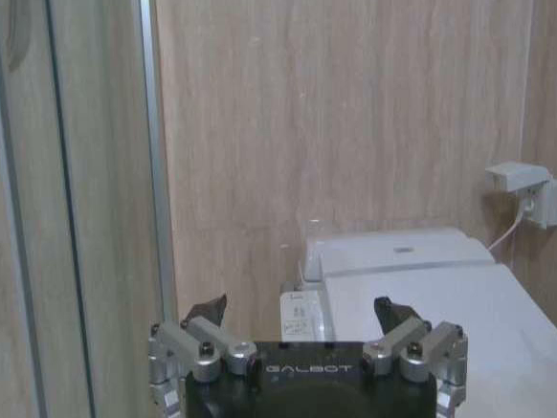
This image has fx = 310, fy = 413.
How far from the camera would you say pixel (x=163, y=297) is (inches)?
34.3 inches.
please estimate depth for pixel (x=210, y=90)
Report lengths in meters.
0.849 meters.
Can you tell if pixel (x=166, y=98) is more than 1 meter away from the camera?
No.
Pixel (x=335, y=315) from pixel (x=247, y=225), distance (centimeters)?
41.2 centimeters.
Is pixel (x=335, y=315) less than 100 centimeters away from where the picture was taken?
Yes.
